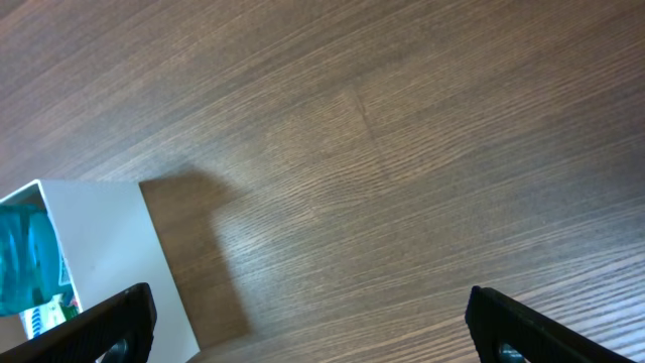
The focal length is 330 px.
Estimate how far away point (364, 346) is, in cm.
28.8
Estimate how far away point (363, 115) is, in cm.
29.6
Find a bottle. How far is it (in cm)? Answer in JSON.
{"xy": [34, 278], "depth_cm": 23.0}
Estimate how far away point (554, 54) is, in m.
0.264
